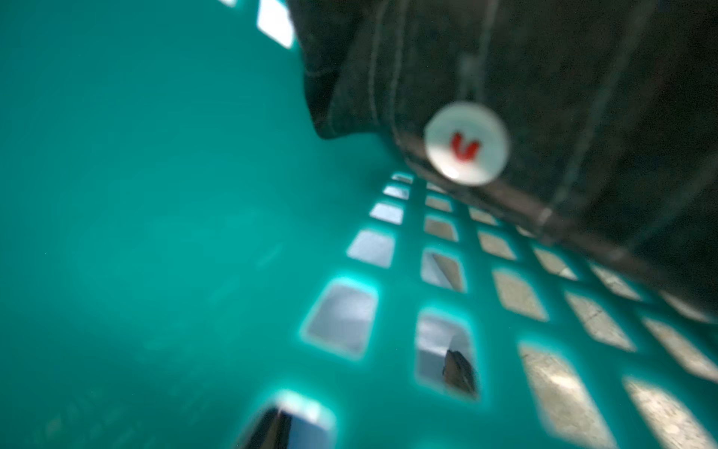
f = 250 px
Prompt: I need to know: is the spot at (x=450, y=365) nearer the camera than the spot at (x=271, y=393) is? Format: JSON
Response: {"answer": false}

Prompt: What depth does the camera see the spot at (x=464, y=373) at? Use centimetres. Format: JSON
Response: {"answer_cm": 8.2}

Prompt: Please report the distance between the lens and the spot at (x=510, y=434). Use centimetres. Format: JSON
Response: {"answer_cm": 4.2}

Prompt: What's the range from the camera to the spot at (x=454, y=389)? Use centimetres. Format: JSON
Response: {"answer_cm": 7.8}

Prompt: How far into the scene is the spot at (x=269, y=379), counting from the camera? Use centimetres. Format: JSON
Response: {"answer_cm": 4.9}

